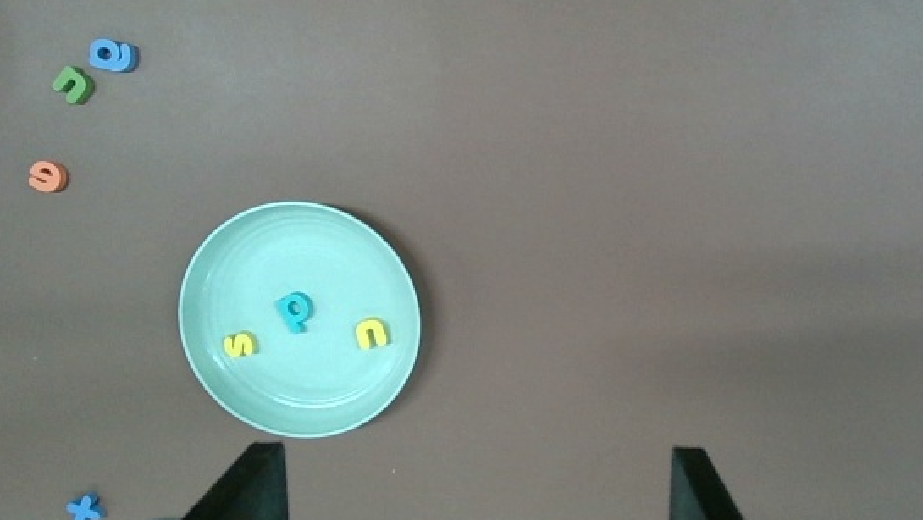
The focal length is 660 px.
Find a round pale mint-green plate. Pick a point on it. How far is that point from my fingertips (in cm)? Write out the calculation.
Where the fingertips would meet: pixel (484, 461), depth ≈ 16.4 cm
Round pale mint-green plate: pixel (310, 381), depth ≈ 56.1 cm
Ahead = object depth − fingertip depth = 56.1 − 16.4 = 39.7 cm
Right of the fingertips ≈ -17.5 cm
Down from the fingertips ≈ 7.7 cm
Distance = √(ahead² + right² + down²) = √(39.7² + (-17.5)² + 7.7²) = 44.1 cm
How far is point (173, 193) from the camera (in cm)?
54.5
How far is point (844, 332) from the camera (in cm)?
54.9
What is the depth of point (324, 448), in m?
0.573
